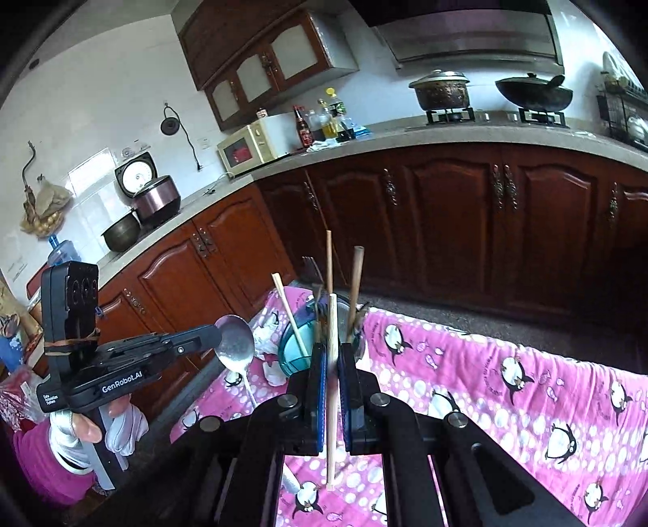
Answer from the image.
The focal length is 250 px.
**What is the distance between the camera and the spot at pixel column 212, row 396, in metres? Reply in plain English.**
Seen from the camera, the spot at pixel column 212, row 396 lies at a depth of 0.441 m.

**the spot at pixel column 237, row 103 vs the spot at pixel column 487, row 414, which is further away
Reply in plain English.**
Between the spot at pixel column 237, row 103 and the spot at pixel column 487, row 414, the greater distance from the camera belongs to the spot at pixel column 237, row 103.

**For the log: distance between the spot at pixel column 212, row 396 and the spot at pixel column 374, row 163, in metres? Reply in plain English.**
The Euclidean distance from the spot at pixel column 212, row 396 to the spot at pixel column 374, row 163 measures 0.887 m.

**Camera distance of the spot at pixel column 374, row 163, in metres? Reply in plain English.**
The spot at pixel column 374, row 163 lies at roughly 0.831 m from the camera.

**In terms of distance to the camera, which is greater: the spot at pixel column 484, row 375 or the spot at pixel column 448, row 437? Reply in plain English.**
Out of the spot at pixel column 484, row 375 and the spot at pixel column 448, row 437, the one further from the camera is the spot at pixel column 484, row 375.

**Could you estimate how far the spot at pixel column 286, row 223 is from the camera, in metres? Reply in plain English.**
In this image, the depth of the spot at pixel column 286, row 223 is roughly 1.350 m.

